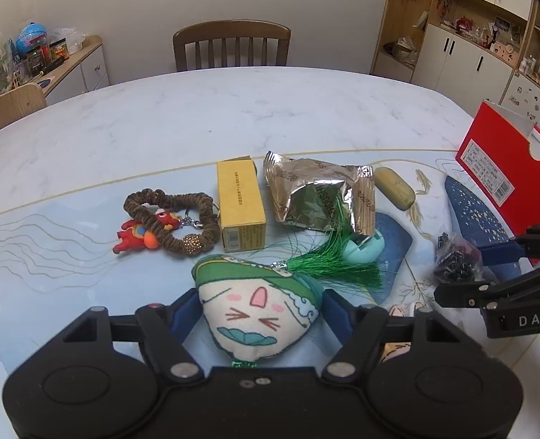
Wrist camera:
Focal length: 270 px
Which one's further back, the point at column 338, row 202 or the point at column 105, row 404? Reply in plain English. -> Between the point at column 338, row 202 and the point at column 105, row 404, the more distant from the lens is the point at column 338, row 202.
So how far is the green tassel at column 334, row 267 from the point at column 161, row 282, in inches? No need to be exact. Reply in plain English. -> The direct distance between the green tassel at column 334, row 267 and the point at column 161, row 282 works out to 5 inches.
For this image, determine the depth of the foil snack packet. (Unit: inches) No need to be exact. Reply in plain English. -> From where the picture was taken, the foil snack packet is about 7 inches away.
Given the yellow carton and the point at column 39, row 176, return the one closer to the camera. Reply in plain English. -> Between the yellow carton and the point at column 39, row 176, the one that comes first in depth is the yellow carton.
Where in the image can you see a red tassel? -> This image doesn't seem to have a red tassel in it.
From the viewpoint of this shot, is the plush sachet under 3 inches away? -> No.
